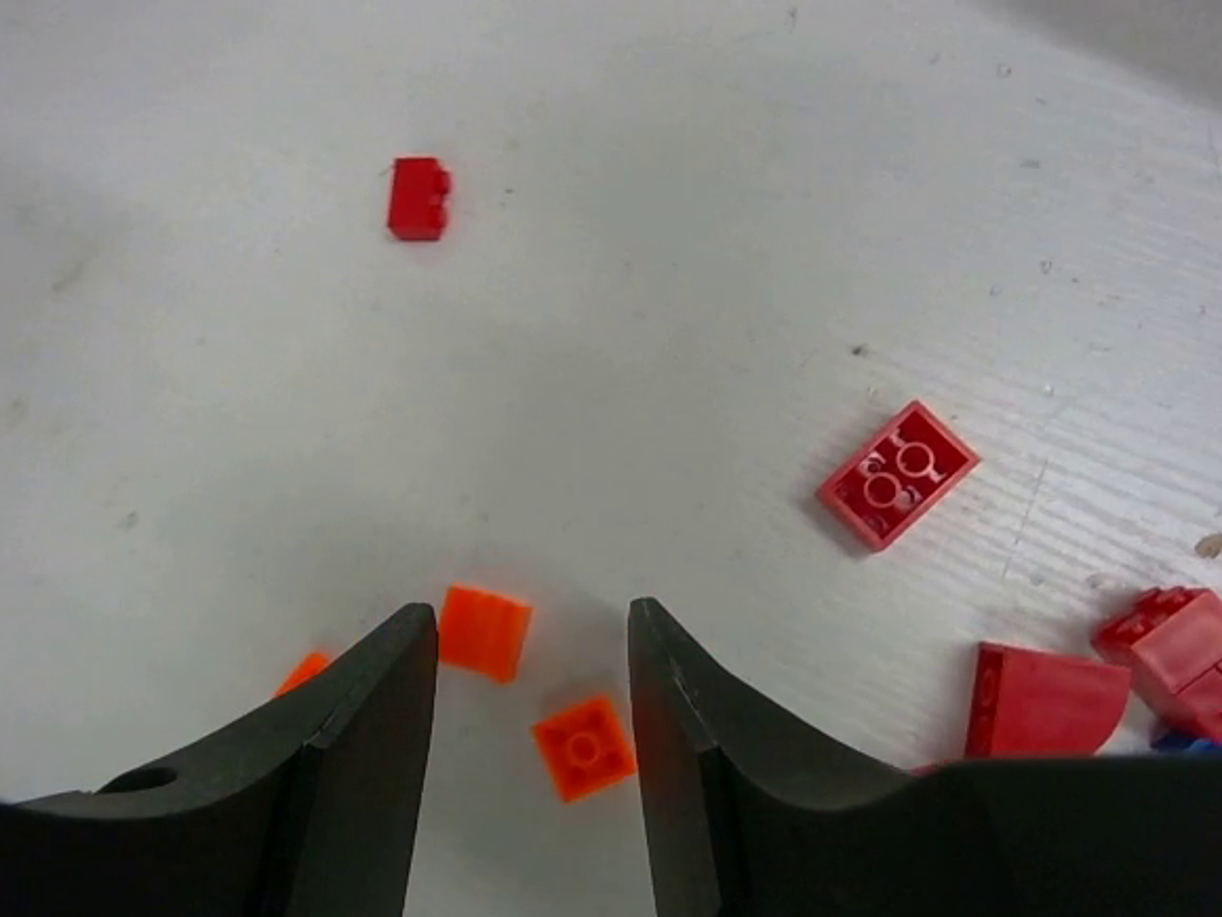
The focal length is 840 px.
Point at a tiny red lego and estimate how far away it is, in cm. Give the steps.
Pixel: (915, 458)
Edges: (846, 527), (945, 428)
Size in pixels = √((945 − 846)² + (527 − 428)²) = 140 px
Physical size ≈ 2.4 cm
Distance = focal length × physical size ÷ size in pixels = 840 × 2.4 ÷ 140 = 14.4 cm
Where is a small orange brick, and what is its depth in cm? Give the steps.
Pixel: (483, 627)
Edges: (471, 669), (492, 594)
Size in pixels = √((492 − 471)² + (669 − 594)²) = 78 px
Physical size ≈ 1.5 cm
Distance = focal length × physical size ÷ size in pixels = 840 × 1.5 ÷ 78 = 16.2 cm
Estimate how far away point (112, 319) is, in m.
0.20
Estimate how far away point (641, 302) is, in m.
0.17
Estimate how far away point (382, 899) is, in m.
0.10
